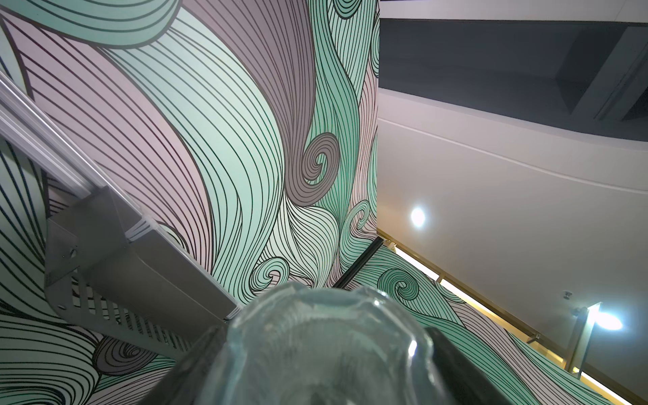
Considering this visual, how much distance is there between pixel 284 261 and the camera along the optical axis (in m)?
0.599

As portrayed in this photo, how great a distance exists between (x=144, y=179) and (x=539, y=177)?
5.905ft

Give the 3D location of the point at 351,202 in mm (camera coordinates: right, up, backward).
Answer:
(100, 13, -719)

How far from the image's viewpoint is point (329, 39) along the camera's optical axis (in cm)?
41.3

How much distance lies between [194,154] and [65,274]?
0.643 feet

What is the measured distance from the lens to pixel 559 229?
137.1cm

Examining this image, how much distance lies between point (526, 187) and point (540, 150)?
233 millimetres

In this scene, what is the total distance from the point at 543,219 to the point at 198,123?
1.900 metres

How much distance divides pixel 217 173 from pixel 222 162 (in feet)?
0.060

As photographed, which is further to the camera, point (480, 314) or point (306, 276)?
point (480, 314)

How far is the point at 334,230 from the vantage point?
2.360ft

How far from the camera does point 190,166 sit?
0.337 m

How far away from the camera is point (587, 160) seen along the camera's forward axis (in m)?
1.121

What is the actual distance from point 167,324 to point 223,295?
0.214m

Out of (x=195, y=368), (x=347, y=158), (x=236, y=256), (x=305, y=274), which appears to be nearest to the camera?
(x=195, y=368)

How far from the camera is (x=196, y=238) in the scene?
0.394 metres

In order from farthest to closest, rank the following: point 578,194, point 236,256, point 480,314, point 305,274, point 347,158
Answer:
point 578,194 → point 480,314 → point 305,274 → point 347,158 → point 236,256

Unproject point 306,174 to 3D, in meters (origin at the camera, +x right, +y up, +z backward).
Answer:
(-0.032, 0.068, -0.518)

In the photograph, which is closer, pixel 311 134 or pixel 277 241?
pixel 311 134

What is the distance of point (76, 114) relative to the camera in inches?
9.36

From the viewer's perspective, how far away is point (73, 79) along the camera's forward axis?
22.7cm

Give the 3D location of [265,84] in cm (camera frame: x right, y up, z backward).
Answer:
(-8.7, 18.2, -36.3)

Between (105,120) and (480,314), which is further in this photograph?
(480,314)
